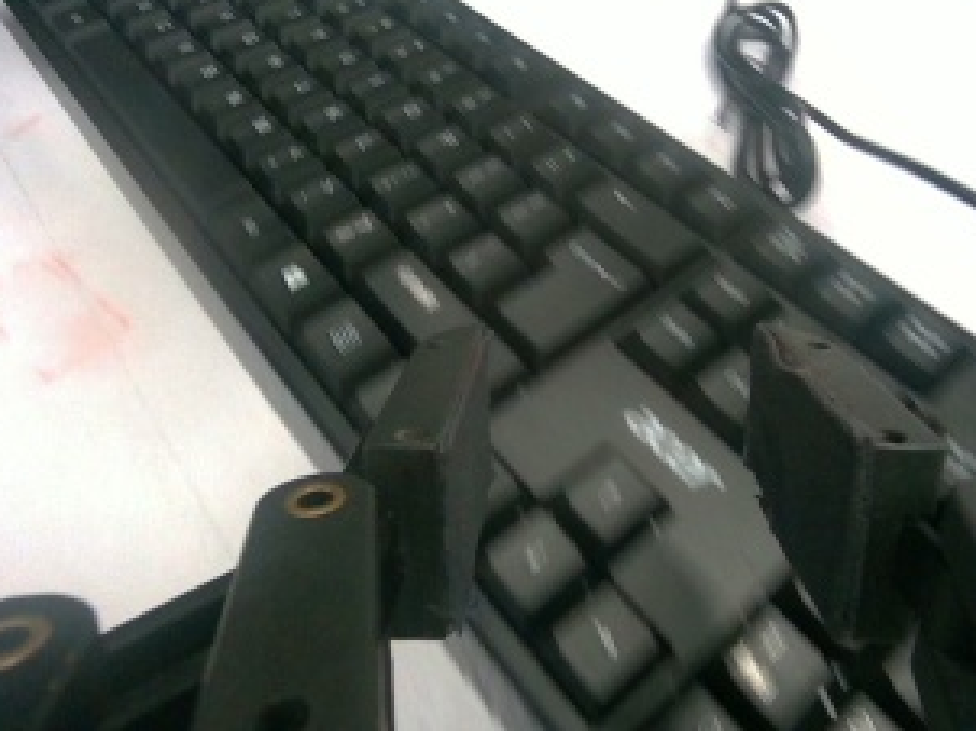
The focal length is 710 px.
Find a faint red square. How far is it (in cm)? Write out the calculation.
Position in the image: (37, 308)
Opposite edges: (13, 354), (80, 280)
Apparent size = sqrt((80 - 13)^2 + (354 - 280)^2) = 100 px
Physical size: about 2.6 cm
Depth = focal length * physical size / apparent size = 710 * 2.6 / 100 = 18.5 cm
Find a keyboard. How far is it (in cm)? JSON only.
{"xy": [405, 185], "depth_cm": 19.0}
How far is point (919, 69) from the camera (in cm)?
27.2
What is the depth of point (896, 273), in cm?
20.3
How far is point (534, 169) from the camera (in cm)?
19.3
